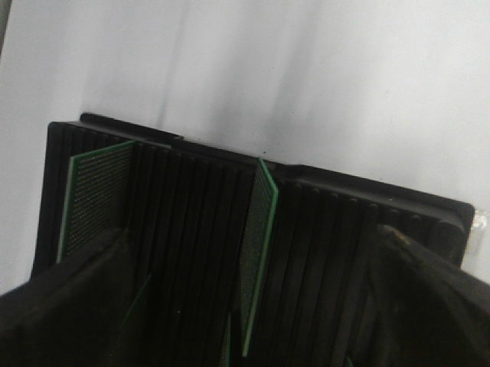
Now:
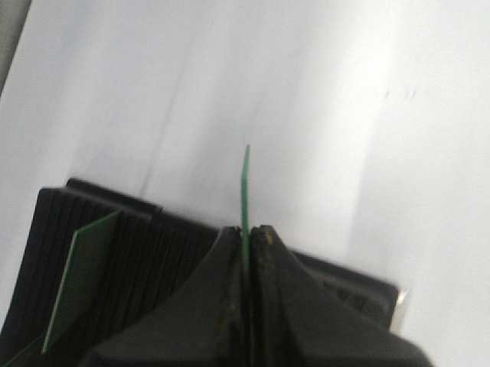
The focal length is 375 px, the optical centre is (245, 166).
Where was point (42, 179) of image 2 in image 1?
[54, 115]
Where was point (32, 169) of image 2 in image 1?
[43, 107]
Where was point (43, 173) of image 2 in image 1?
[54, 110]
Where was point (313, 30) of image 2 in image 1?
out of view
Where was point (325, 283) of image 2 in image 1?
[380, 205]
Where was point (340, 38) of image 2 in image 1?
out of view
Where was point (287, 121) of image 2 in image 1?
[324, 18]
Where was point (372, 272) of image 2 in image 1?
[438, 192]
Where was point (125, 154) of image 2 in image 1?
[137, 80]
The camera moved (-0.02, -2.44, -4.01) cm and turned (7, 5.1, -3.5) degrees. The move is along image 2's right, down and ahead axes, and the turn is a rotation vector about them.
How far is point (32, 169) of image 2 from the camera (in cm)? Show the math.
In image 1: (43, 107)
Lens distortion: small
Corrected for the turn = (43, 107) rotated by (-7, -5.1, 3.5) degrees = (4, 138)
Disparity in y = 138 − 169 = -31 px
Pixels from centre = 138 − 166 = -28 px
Depth = (focal length × move down − pixels from centre × move ahead) ÷ disparity = (375 × (-2.44) − (-28) × (-4.01)) ÷ (-31) = (-915 − 112.28) ÷ (-31) = -1027.28 ÷ (-31) = 33.1 cm
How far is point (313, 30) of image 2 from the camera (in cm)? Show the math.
In image 1: out of view, so can't triangulate
Depth ≈ 28.4 cm
